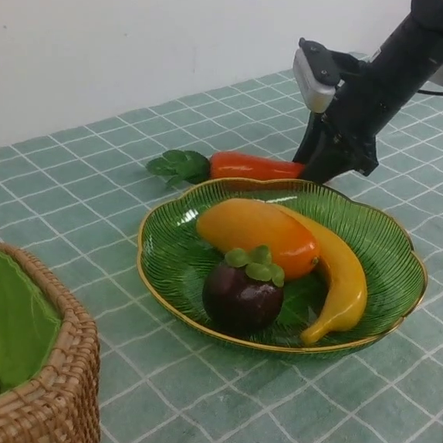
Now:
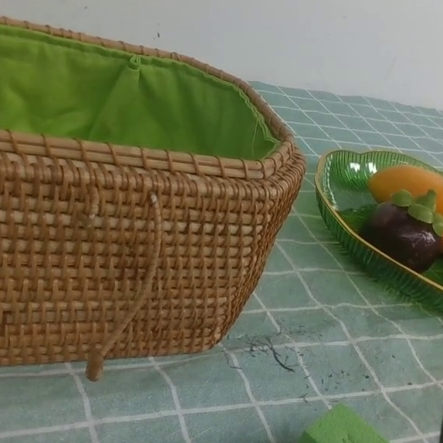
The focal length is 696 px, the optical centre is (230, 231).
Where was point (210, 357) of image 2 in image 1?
out of view
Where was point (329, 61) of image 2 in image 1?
[127, 81]
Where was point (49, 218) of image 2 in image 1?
out of view
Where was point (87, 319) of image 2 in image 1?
out of view
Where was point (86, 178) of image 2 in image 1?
out of view
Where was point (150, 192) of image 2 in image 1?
out of view
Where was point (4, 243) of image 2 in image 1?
out of view
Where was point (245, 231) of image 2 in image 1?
out of view
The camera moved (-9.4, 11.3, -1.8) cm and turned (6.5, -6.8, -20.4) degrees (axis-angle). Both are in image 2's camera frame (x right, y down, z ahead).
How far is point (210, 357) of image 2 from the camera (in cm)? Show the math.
In image 1: out of view, so can't triangulate
Depth ≈ 40.0 cm
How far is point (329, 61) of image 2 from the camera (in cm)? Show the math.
In image 1: (127, 81)
Lens distortion: small
Without the rotation = (127, 81) rotated by (-6.5, 6.8, 20.4) degrees = (253, 150)
Shift in y = 150 − 61 = 89 px
Pixels from centre = 150 − 231 = -81 px
Depth = (focal length × move down − pixels from centre × move ahead) / shift = (696 × 11.3 − (-81) × (-1.8)) / 89 = (7864.8 − 145.8) / 89 = 7719 / 89 = 86.7 cm
